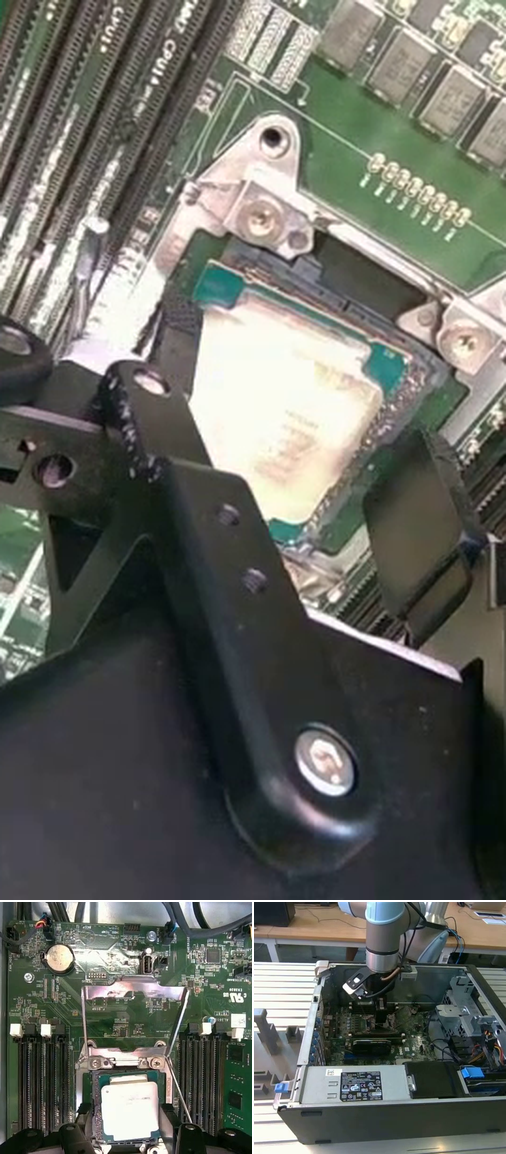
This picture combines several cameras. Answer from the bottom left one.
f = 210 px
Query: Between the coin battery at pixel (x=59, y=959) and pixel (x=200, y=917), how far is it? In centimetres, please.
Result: About 12.1 cm, straight-line.
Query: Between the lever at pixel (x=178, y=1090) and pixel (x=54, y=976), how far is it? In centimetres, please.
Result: About 13.3 cm, straight-line.
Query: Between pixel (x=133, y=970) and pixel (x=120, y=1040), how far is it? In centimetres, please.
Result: About 5.6 cm, straight-line.
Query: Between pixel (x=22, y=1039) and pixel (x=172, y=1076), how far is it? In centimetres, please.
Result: About 11.8 cm, straight-line.
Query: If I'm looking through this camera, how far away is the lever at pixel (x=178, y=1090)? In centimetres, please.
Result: Maybe 16.8 cm.
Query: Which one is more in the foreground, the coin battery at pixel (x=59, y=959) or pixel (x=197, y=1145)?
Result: Pixel (x=197, y=1145) is nearer the lens.
